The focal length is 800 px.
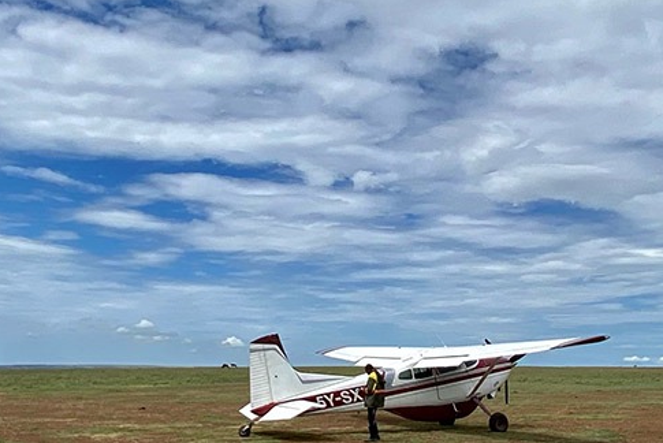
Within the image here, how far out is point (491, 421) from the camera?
78.7ft

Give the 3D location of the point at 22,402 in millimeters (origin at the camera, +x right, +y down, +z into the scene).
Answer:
(-14499, 8537, 38453)

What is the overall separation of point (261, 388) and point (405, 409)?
15.6 ft

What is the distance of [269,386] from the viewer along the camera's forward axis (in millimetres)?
22435

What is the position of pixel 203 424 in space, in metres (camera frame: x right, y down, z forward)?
(-4.21, 6.70, 26.65)

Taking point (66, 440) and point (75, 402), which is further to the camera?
point (75, 402)

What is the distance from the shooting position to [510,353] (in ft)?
76.6

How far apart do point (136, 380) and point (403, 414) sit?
4655cm

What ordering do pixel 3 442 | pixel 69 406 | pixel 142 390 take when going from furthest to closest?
pixel 142 390
pixel 69 406
pixel 3 442

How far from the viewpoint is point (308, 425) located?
25.5m

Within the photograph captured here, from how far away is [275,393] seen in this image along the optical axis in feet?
73.6

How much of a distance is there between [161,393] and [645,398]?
2625 centimetres

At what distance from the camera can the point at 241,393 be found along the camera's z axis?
147 feet

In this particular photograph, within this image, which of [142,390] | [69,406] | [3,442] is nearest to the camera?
[3,442]

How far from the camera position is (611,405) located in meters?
34.5

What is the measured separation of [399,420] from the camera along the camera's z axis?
2768 cm

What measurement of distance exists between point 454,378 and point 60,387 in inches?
1480

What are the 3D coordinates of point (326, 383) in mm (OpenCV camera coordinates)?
(-144, 4714, 23304)

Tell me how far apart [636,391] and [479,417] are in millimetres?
20768

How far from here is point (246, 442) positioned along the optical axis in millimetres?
21544

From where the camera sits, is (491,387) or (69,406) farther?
(69,406)

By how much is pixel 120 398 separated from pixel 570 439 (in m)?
26.1

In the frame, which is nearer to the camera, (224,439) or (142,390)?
(224,439)
